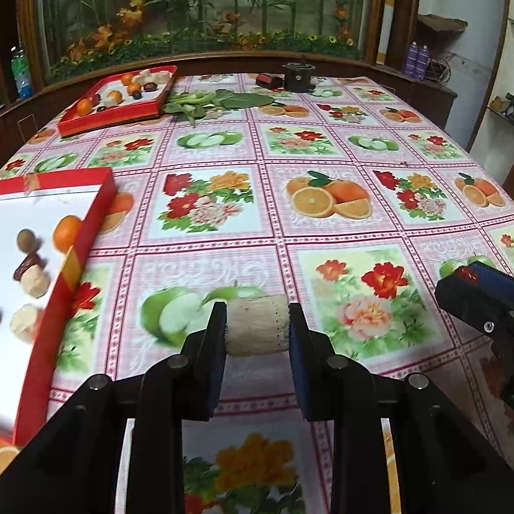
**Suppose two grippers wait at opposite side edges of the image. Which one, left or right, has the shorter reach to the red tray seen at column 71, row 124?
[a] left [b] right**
a

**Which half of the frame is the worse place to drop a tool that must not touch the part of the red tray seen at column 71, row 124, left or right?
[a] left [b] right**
a

